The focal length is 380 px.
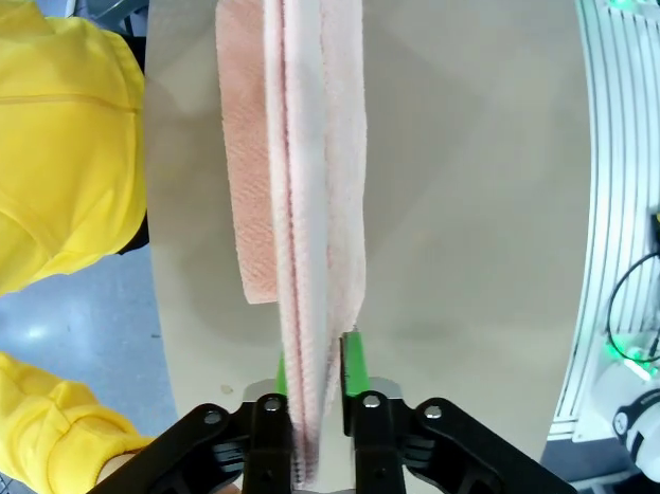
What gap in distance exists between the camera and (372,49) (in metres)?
0.421

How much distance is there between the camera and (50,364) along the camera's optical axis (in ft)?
5.863

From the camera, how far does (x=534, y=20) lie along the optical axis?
1.237 feet

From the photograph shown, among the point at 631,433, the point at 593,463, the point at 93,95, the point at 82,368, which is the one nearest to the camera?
the point at 93,95

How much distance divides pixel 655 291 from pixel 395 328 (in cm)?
53.0

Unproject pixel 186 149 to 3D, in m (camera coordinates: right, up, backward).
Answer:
(-0.193, 0.132, -0.485)

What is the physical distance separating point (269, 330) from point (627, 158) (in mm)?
648

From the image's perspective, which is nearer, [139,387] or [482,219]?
[482,219]

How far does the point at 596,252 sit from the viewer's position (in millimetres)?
545

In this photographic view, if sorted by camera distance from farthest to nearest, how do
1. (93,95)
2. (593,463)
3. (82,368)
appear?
(82,368)
(593,463)
(93,95)

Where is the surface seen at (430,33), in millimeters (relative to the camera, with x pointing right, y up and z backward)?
(122, 259, -406)

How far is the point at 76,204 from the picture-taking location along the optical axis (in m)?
0.411

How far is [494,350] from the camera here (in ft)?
1.525

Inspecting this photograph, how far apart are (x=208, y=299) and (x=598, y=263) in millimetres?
632

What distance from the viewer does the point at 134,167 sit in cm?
50.2

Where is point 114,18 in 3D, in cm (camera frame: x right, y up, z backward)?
(-73.0, 78.6, -100.2)

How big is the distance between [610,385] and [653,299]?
0.181m

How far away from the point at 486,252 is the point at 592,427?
517 millimetres

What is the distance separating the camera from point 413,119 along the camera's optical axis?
430mm

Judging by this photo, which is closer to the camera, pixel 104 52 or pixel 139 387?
pixel 104 52

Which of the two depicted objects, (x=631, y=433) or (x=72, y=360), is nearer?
(x=631, y=433)

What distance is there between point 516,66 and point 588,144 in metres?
0.133

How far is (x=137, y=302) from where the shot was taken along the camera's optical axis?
5.172 feet
